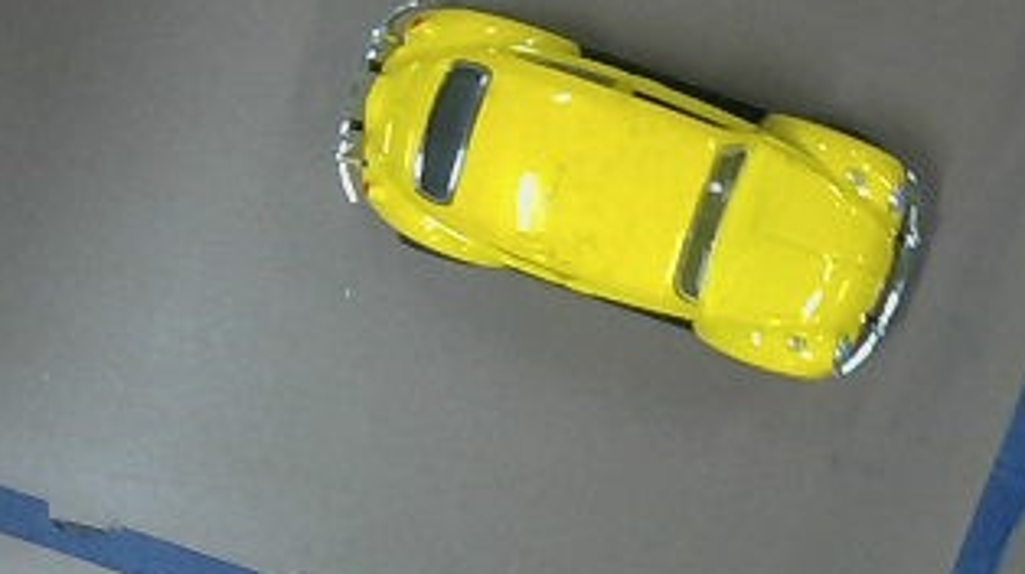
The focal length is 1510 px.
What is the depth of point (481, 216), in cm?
28.3
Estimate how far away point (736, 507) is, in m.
0.320
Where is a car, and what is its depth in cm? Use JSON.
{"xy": [527, 151], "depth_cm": 27.9}
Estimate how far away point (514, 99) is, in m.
0.278
